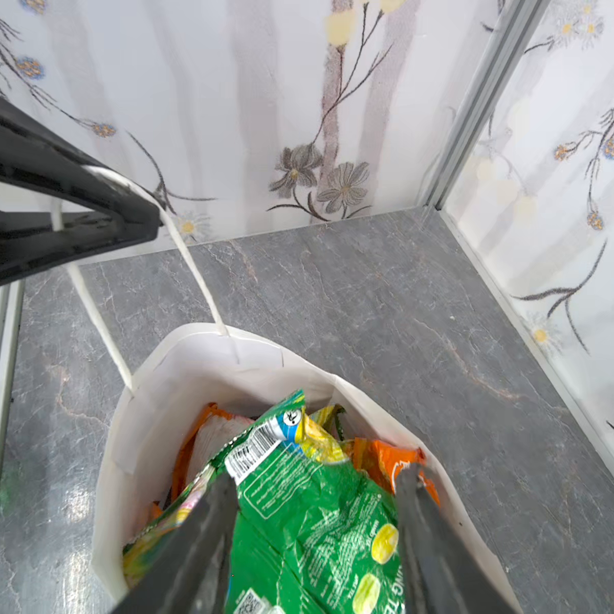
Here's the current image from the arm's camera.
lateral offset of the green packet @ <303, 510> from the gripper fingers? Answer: Probably 0.004 m left.
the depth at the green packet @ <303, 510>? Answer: Somewhere near 0.184 m.
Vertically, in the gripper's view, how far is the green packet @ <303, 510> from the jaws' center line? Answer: Move 0.091 m down.
